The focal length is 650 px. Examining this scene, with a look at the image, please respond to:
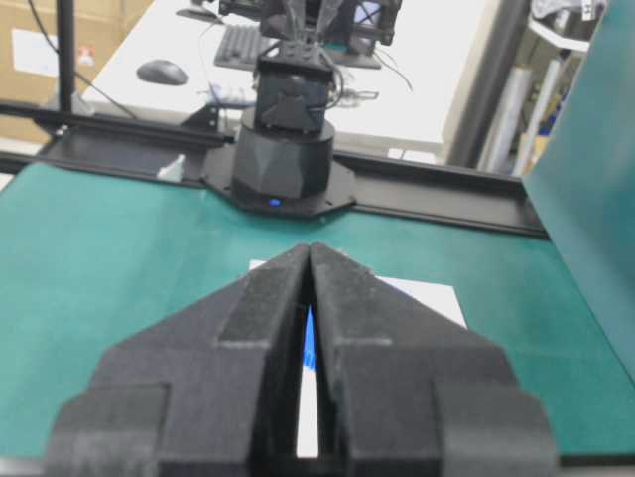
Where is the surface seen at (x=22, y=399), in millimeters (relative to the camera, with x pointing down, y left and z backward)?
(114, 219, -484)

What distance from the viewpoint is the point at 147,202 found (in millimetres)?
767

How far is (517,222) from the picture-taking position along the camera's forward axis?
84.4 centimetres

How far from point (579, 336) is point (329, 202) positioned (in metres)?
0.32

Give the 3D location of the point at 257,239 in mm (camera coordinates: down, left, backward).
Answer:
(-9, 63, -721)

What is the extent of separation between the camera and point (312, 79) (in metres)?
0.67

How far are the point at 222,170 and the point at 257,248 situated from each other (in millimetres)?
153

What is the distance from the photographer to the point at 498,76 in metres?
1.36

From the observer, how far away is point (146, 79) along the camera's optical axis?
1.15m

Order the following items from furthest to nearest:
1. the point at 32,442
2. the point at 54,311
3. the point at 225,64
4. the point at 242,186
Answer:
1. the point at 225,64
2. the point at 242,186
3. the point at 54,311
4. the point at 32,442

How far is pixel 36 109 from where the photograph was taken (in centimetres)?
91.2

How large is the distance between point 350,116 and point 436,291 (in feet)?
1.83

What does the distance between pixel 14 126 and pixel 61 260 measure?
1.68m

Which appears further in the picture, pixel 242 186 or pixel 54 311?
pixel 242 186

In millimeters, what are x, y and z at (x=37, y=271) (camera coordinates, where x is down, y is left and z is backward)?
(23, 268, -624)

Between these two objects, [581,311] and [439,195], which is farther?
[439,195]

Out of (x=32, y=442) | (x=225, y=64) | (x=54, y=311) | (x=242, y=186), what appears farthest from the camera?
(x=225, y=64)

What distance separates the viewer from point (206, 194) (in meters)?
0.80

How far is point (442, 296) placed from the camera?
67.4 centimetres

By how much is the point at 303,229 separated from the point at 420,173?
0.817 feet

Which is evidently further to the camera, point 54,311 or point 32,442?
point 54,311

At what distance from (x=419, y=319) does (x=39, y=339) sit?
0.51m

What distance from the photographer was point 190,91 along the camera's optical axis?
112.7 centimetres
